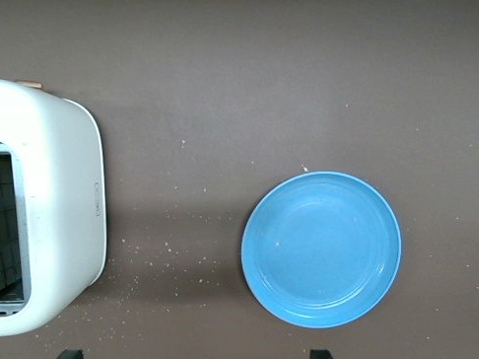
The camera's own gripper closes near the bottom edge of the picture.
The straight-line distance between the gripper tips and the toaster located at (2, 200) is twenty-seven centimetres.
